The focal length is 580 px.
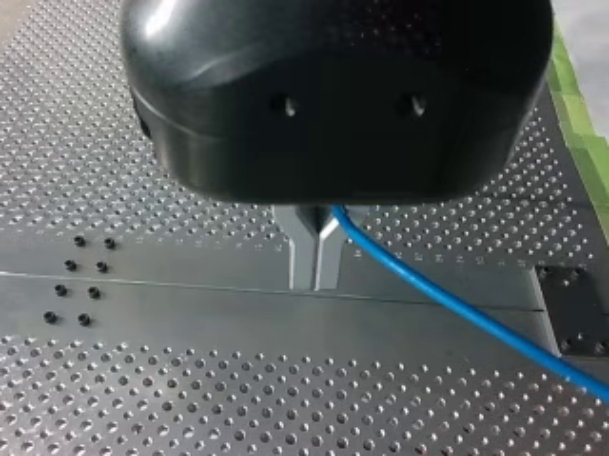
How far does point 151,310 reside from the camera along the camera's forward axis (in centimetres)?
51.6

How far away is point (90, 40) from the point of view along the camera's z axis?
812 mm

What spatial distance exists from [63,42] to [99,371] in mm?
530

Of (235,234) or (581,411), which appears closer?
(581,411)

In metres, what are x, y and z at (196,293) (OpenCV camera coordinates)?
(-0.100, 0.061, 0.532)

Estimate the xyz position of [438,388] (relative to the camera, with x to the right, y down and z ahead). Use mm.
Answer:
(111, 134, 485)

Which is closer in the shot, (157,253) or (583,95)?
(157,253)

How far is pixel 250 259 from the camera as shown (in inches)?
22.19

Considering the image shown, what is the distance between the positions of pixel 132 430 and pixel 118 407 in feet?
0.09

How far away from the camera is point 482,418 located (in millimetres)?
472

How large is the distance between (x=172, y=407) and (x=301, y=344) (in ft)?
0.40

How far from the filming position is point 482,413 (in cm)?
47.4

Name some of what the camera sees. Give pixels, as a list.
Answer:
- blue cable (472, 318)

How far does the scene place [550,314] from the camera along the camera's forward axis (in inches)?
21.22

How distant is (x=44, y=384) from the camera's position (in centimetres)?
46.0

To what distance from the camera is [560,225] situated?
62.3 centimetres

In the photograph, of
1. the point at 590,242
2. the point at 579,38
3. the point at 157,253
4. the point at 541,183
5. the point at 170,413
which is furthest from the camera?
the point at 579,38

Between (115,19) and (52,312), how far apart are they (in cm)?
52.2
